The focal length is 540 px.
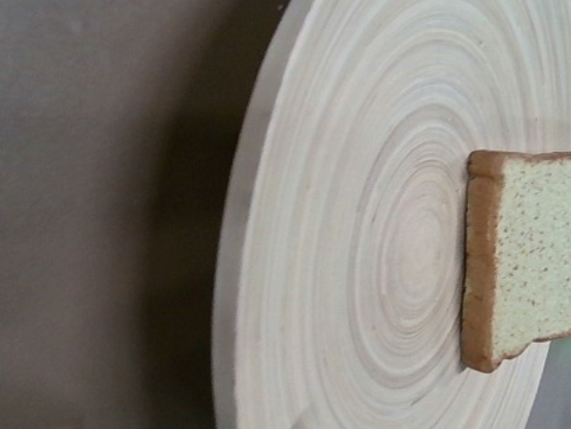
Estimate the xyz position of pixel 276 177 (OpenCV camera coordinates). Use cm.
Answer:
(-0.2, -0.9, 12.8)

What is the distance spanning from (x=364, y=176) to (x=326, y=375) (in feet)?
0.239

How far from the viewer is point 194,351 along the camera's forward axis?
6.55 inches

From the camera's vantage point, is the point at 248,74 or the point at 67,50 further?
the point at 248,74

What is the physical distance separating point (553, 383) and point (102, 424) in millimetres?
538

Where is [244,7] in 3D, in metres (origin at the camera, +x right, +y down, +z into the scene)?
(-0.012, -0.063, 0.167)

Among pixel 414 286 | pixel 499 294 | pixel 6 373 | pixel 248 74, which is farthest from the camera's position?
pixel 499 294

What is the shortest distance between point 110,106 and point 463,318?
220 millimetres

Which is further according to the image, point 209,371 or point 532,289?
point 532,289

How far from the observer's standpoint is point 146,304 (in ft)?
0.494

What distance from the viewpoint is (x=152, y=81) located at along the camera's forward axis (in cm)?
14.5

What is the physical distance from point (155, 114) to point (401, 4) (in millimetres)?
93

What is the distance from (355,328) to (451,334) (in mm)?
100

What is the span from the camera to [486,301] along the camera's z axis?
0.274 metres

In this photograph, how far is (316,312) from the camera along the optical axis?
0.178 meters

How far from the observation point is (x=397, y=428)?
0.238 m

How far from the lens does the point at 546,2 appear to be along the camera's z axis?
0.883ft

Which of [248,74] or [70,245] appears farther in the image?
[248,74]

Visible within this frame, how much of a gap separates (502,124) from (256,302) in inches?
8.26

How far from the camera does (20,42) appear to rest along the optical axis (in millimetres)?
118

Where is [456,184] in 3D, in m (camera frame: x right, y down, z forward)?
(0.084, -0.015, 0.267)

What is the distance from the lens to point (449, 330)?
28.0cm

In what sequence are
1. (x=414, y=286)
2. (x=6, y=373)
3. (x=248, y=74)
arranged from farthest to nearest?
(x=414, y=286), (x=248, y=74), (x=6, y=373)
